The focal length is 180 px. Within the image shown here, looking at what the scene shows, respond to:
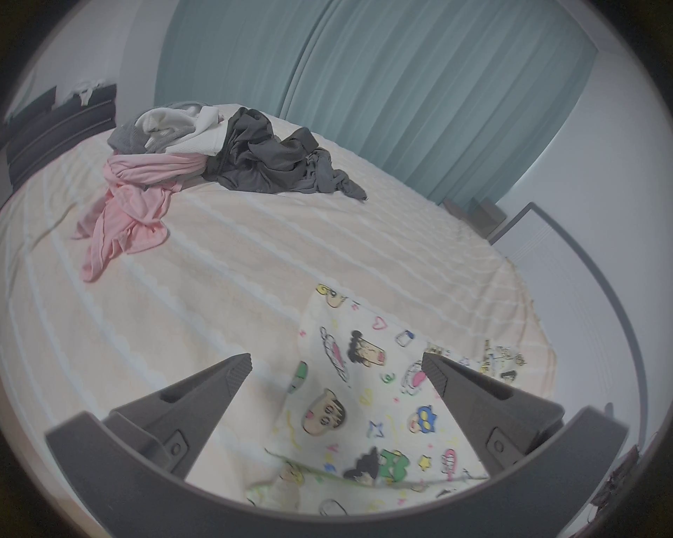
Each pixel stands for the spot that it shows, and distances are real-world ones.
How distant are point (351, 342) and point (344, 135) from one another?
4.323 feet

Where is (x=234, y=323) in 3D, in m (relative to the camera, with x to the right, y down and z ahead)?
(-0.114, 0.062, 0.185)

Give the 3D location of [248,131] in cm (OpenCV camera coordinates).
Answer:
(-17.0, -27.1, 28.0)

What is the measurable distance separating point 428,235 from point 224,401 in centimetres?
68.7

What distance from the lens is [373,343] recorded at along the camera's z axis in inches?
9.49

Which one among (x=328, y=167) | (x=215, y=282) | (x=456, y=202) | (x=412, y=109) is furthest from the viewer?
(x=456, y=202)

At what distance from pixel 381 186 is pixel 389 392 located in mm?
736

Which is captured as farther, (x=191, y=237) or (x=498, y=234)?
(x=498, y=234)

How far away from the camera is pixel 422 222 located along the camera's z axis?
667 mm

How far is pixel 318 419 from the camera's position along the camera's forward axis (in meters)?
0.149

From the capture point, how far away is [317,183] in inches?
16.89

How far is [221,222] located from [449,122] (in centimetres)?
140.2

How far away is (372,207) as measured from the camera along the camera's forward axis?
0.535 meters

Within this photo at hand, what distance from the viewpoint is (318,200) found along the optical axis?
42.5 cm

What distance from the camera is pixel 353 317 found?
24.9 cm

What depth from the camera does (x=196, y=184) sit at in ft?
0.941

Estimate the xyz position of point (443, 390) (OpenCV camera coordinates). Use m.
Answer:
(0.050, 0.056, 0.066)

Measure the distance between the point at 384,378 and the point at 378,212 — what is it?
45.3 cm

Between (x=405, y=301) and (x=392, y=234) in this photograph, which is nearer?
(x=405, y=301)

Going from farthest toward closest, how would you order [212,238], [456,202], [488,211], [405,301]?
[456,202] → [488,211] → [405,301] → [212,238]

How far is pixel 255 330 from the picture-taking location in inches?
7.52

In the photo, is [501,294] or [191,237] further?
[501,294]

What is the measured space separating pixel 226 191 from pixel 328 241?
0.229 m
